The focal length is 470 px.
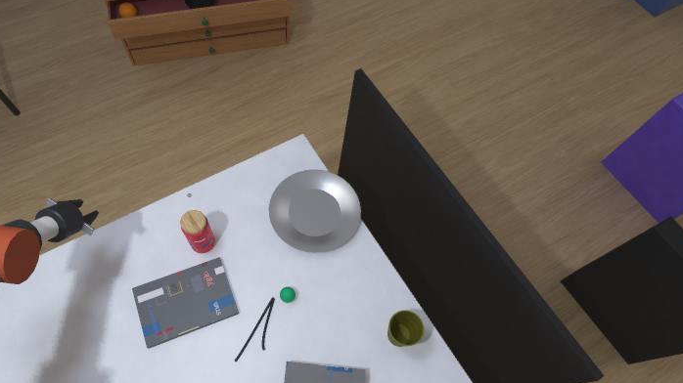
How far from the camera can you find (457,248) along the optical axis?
49.86 inches

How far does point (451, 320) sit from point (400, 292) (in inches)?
15.16

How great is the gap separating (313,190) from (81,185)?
1.221m

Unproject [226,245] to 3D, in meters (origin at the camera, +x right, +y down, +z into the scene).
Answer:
(-0.306, 0.145, 1.235)

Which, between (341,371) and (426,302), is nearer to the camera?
(341,371)

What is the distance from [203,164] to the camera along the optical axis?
6.797 feet

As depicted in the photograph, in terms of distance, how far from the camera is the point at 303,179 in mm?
1333

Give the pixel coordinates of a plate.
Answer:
(314, 211)

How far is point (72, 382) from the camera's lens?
1.046 meters

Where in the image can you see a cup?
[405, 328]

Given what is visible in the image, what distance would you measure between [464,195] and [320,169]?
0.965 meters

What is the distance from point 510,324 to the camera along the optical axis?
1.202 meters

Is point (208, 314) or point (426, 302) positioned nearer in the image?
point (208, 314)

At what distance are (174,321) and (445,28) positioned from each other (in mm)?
2122

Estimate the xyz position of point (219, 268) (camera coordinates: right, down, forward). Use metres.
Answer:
(-0.313, 0.198, 1.188)

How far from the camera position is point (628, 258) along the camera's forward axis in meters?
1.605

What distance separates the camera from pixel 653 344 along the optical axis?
66.01 inches

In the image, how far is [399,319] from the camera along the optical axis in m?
1.149
